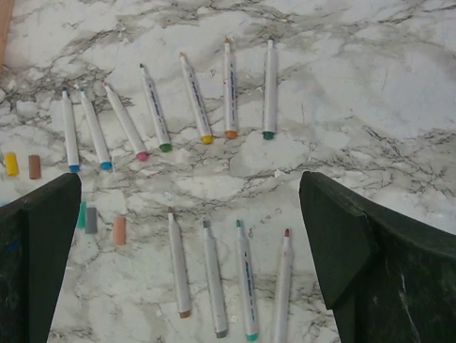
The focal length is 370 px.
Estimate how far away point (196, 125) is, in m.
0.403
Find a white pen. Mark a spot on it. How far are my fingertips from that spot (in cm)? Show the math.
Where the fingertips would meet: pixel (190, 179), depth ≈ 14.9 cm
White pen: pixel (212, 271), depth ≈ 37.0 cm
Ahead = object depth - fingertip depth = 37.0 - 14.9 = 22.1 cm
Right of the fingertips ≈ 1.2 cm
Down from the fingertips ≈ 11.9 cm
Distance = √(ahead² + right² + down²) = √(22.1² + 1.2² + 11.9²) = 25.1 cm
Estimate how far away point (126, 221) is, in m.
0.420
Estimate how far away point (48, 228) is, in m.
0.117
